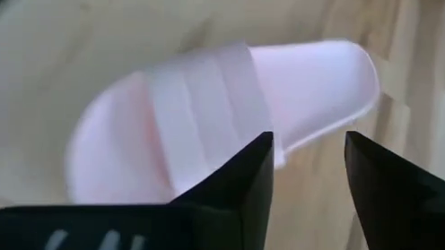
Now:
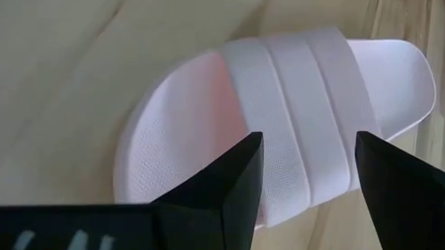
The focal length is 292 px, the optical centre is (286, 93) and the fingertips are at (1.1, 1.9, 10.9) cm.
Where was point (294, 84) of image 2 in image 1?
[201, 94]
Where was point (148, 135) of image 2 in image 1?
[88, 145]
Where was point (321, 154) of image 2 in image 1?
[221, 150]
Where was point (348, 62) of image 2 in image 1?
[249, 72]
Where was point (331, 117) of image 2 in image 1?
[231, 120]
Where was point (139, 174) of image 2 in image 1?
[82, 175]
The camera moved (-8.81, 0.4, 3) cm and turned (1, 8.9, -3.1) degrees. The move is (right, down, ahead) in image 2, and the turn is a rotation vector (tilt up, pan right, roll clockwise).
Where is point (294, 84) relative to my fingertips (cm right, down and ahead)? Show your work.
Match in image 1: (201, 94)
Lens distortion: small
Corrected for the turn = (201, 94) rotated by (-1, -8.9, 3.1) degrees = (149, 93)
Shift in x = 149 − 294 = -145 px
Pixels from centre = 149 − 286 = -137 px
Depth = (focal length × move right − pixels from centre × move ahead) ÷ shift = (292 × (-8.81) − (-137) × 3) ÷ (-145) = (-2572.52 − (-411)) ÷ (-145) = -2161.52 ÷ (-145) = 14.9 cm
Right of the camera = (x − centre x) × depth ÷ focal length = (294 − 286) × 14.9 ÷ 292 = 0.4 cm
Down from the camera = (y − centre y) × depth ÷ focal length = (84 − 93) × 14.9 ÷ 292 = -0.5 cm
Offset = (right, down, depth) − fingertips = (0.4, -0.5, 14.9) − (1.1, 1.9, 10.9) = (-0.7, -2.4, 4.0) cm
Is that point where the fingertips would close? no
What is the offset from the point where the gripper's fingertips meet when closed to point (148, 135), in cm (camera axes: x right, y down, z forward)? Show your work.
Match in image 1: (88, 145)
Lens distortion: small
Corrected for the turn = (88, 145) rotated by (-1, -8.9, 3.1) degrees = (9, 144)
Shift in x = 9 − 148 = -139 px
Pixels from centre = 9 − 286 = -277 px
Depth = (focal length × move right − pixels from centre × move ahead) ÷ shift = (292 × (-8.81) − (-277) × 3) ÷ (-139) = (-2572.52 − (-831)) ÷ (-139) = -1741.52 ÷ (-139) = 12.5 cm
Right of the camera = (x − centre x) × depth ÷ focal length = (148 − 286) × 12.5 ÷ 292 = -5.9 cm
Down from the camera = (y − centre y) × depth ÷ focal length = (135 − 93) × 12.5 ÷ 292 = 1.8 cm
Offset = (right, down, depth) − fingertips = (-5.9, 1.8, 12.5) − (1.1, 1.9, 10.9) = (-7.0, -0.1, 1.6) cm
Is that point where the fingertips would close? no
